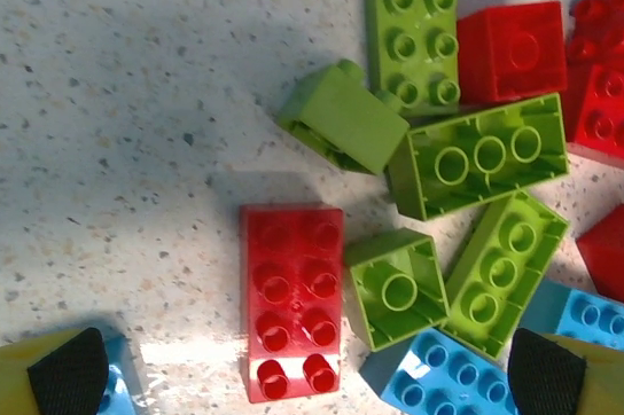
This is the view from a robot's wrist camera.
**Question:** Sweeping your eyes across this photo in one direction, from which side, left or right, should you start so that the red two-by-four brick at x=291, y=300 is seen before the blue brick at x=451, y=391?
(a) right (b) left
**Answer:** b

**Question:** For the blue brick at x=451, y=391 to be kept by the crop, which half of the frame should be trimmed off, right or left?
(a) left (b) right
**Answer:** a

